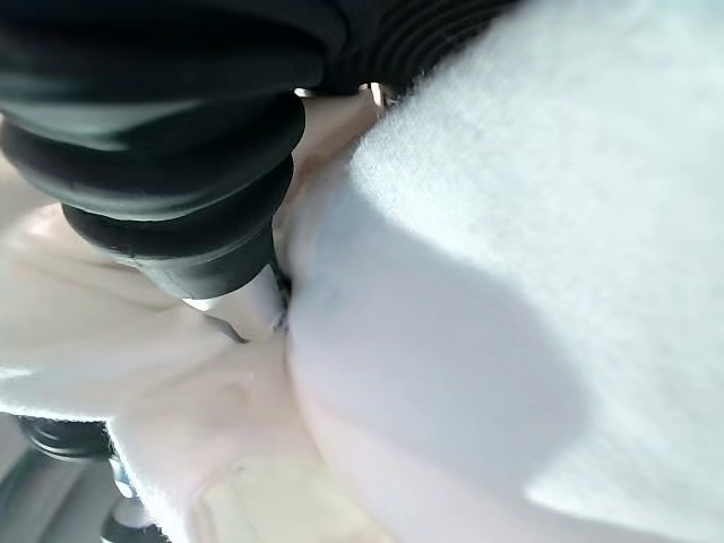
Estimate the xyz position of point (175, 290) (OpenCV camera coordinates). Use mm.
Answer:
(-36, 0, 75)

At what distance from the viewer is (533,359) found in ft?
0.20

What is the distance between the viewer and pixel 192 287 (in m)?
0.07

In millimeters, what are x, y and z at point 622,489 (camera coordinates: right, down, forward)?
(47, 34, 61)

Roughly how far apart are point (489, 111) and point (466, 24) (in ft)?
0.11

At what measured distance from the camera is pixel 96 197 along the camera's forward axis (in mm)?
50

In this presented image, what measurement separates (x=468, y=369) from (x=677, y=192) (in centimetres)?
4.1

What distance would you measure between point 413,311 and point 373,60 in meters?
0.06

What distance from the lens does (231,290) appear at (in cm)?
7.9

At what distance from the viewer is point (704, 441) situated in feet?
0.17

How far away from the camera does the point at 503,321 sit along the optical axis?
64 millimetres

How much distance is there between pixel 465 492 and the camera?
0.08 m

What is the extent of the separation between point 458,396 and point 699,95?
0.187ft

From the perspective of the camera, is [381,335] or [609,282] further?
[381,335]

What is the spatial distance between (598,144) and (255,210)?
5.2 centimetres

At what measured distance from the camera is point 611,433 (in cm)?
5.8

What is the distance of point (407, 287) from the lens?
7.2 centimetres

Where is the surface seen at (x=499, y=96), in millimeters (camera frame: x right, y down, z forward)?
(22, -28, 52)

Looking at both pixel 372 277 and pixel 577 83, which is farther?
pixel 372 277

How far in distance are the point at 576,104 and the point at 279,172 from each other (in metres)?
0.05

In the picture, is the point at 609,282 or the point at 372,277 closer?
the point at 609,282
